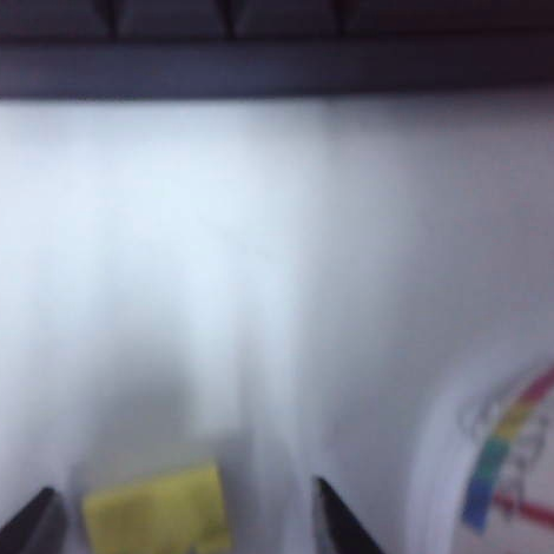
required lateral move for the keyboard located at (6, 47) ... Left.
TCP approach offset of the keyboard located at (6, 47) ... 5.1 cm.
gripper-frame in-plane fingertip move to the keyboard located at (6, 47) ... Left: 3.7 cm, up: 6.9 cm.
